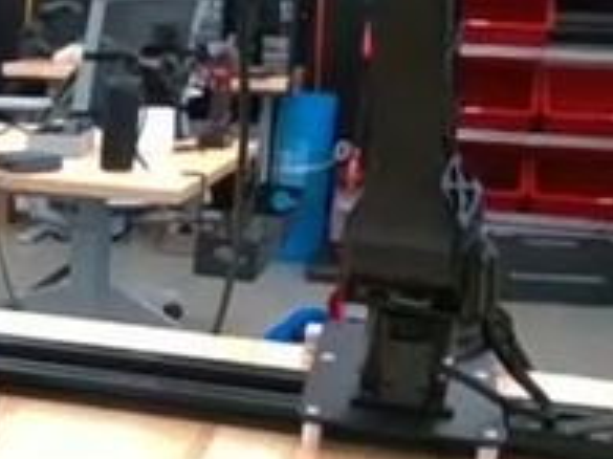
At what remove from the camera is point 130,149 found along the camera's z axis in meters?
2.029

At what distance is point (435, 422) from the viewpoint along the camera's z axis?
2.185ft

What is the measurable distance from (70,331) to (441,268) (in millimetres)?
314

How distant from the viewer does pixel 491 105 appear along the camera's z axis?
3983 millimetres

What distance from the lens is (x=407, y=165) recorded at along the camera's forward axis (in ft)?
1.989

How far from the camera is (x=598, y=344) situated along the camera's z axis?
341.6 centimetres

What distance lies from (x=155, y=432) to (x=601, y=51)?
3538 millimetres

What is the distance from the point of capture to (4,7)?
4.622m

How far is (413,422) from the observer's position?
664mm

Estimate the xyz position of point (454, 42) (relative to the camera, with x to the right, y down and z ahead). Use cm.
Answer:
(7.3, -9.6, 58.7)

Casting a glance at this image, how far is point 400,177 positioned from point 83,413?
25.8 cm

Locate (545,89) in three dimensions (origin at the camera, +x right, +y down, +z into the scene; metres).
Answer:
(0.802, -0.472, 3.955)

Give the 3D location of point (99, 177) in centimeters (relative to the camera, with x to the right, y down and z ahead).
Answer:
(-38.7, -9.8, 189.9)

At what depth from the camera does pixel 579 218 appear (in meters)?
3.964

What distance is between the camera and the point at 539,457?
2.183 feet
